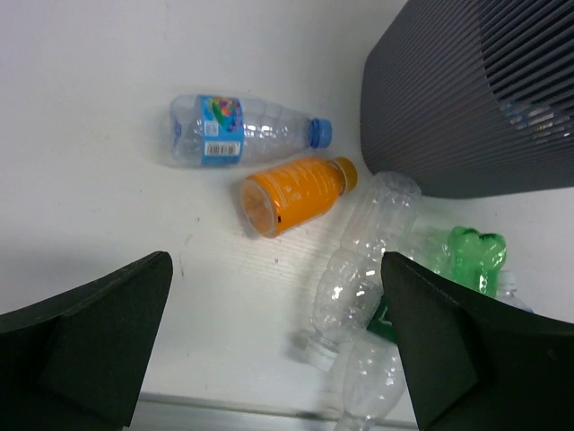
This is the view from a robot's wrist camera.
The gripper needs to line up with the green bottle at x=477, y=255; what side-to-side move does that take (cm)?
20.3 cm right.
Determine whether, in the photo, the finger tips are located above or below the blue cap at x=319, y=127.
In the photo, the finger tips are below the blue cap at x=319, y=127.
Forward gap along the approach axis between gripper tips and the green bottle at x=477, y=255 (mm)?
120 mm forward.
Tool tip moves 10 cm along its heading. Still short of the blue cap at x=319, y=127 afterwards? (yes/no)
yes
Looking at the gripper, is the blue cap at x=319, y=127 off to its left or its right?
Right for the blue cap at x=319, y=127.
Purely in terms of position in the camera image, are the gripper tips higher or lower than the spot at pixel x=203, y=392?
In the camera image, the gripper tips appear higher than the spot at pixel x=203, y=392.
